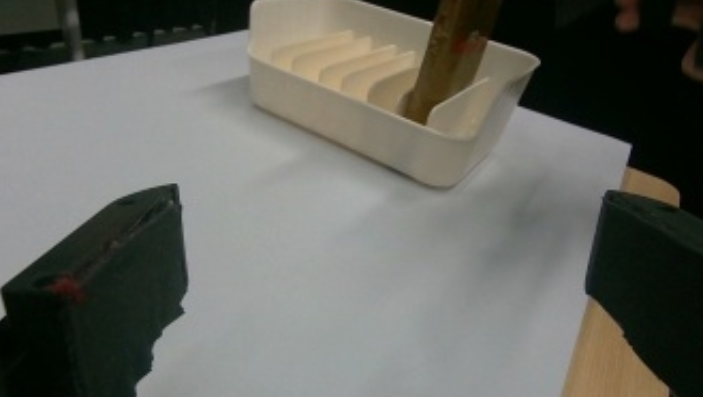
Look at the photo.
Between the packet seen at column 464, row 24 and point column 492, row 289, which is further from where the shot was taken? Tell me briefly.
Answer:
My answer is the packet seen at column 464, row 24.
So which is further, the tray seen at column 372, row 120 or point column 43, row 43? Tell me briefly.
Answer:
Point column 43, row 43, it's more distant.
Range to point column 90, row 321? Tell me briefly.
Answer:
Depth: 65 millimetres.
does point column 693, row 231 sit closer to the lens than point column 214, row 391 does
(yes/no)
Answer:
yes
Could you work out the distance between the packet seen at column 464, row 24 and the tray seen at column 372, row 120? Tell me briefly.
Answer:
Around 95 millimetres.
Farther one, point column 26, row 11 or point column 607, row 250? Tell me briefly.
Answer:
Point column 26, row 11 is deeper.
